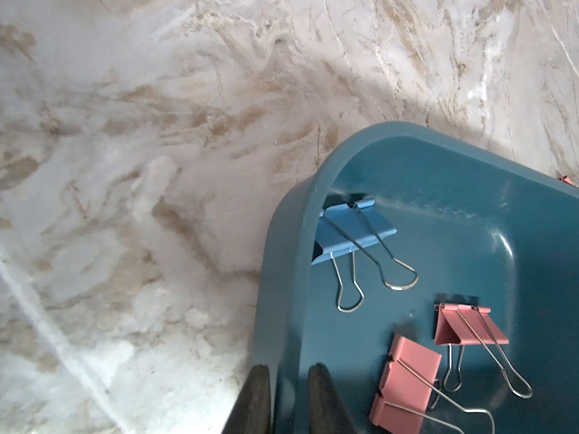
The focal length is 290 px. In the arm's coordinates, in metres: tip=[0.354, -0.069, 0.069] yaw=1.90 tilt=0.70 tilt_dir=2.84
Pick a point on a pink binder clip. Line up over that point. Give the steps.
Pink binder clip: pixel (410, 372)
Going straight down, the gripper lands at: (240, 326)
Gap right in the image ≈ 0.098 m
Gap up in the image ≈ -0.034 m
Image right, in the arm's axes = (cos(yaw), sin(yaw)) = (cos(1.90), sin(1.90)) = (-0.323, 0.946)
Image up, in the arm's axes = (-sin(yaw), cos(yaw)) = (-0.946, -0.323)
Move = gap right × image right + gap up × image up = 0.098 × (-0.323, 0.946) + (-0.034) × (-0.946, -0.323) = (0.001, 0.104) m
Target = tip + move = (0.354, -0.069) + (0.001, 0.104) = (0.355, 0.035) m
Length of the move = √(0.001² + 0.104²) = 0.104 m
Already lined up (within 0.02 m)? 0.104 ≥ 0.02, so no
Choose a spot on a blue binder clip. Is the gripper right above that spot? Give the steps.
Blue binder clip: pixel (353, 226)
Going straight down, the gripper lands at: (240, 326)
Gap right in the image ≈ 0.055 m
Gap up in the image ≈ 0.048 m
Image right, in the arm's axes = (cos(yaw), sin(yaw)) = (cos(1.90), sin(1.90)) = (-0.323, 0.946)
Image up, in the arm's axes = (-sin(yaw), cos(yaw)) = (-0.946, -0.323)
Move = gap right × image right + gap up × image up = 0.055 × (-0.323, 0.946) + 0.048 × (-0.946, -0.323) = (-0.063, 0.037) m
Target = tip + move = (0.354, -0.069) + (-0.063, 0.037) = (0.291, -0.032) m
Length of the move = √((-0.063)² + 0.037²) = 0.073 m
Lined up (within 0.02 m)? 0.073 ≥ 0.02, so no
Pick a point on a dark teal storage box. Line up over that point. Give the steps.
Dark teal storage box: pixel (504, 237)
Going straight down, the gripper lands at: (240, 326)
Gap right in the image ≈ 0.208 m
Gap up in the image ≈ 0.041 m
Image right, in the arm's axes = (cos(yaw), sin(yaw)) = (cos(1.90), sin(1.90)) = (-0.323, 0.946)
Image up, in the arm's axes = (-sin(yaw), cos(yaw)) = (-0.946, -0.323)
Move = gap right × image right + gap up × image up = 0.208 × (-0.323, 0.946) + 0.041 × (-0.946, -0.323) = (-0.106, 0.184) m
Target = tip + move = (0.354, -0.069) + (-0.106, 0.184) = (0.248, 0.115) m
Length of the move = √((-0.106)² + 0.184²) = 0.212 m
Already lined up (within 0.02 m)? 0.212 ≥ 0.02, so no
